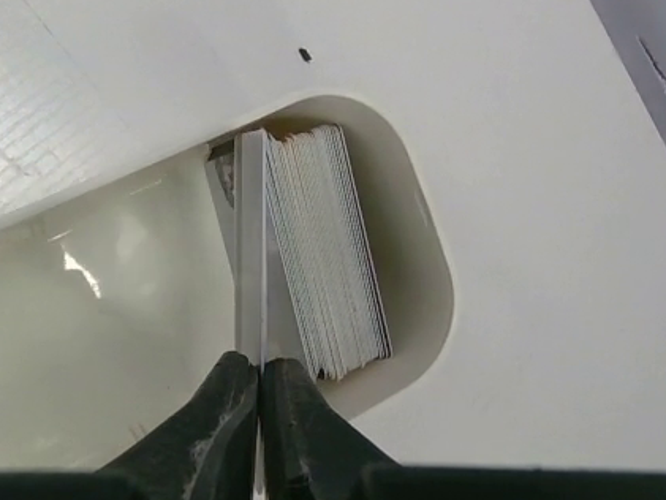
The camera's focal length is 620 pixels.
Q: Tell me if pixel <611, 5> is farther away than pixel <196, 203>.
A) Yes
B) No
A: A)
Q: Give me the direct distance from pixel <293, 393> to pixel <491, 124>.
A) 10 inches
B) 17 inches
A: A)
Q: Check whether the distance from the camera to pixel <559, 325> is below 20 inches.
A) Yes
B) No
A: A)
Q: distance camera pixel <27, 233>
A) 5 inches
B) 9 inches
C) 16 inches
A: B)
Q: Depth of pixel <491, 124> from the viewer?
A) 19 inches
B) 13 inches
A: B)
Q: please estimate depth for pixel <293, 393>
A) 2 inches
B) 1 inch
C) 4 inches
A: C)
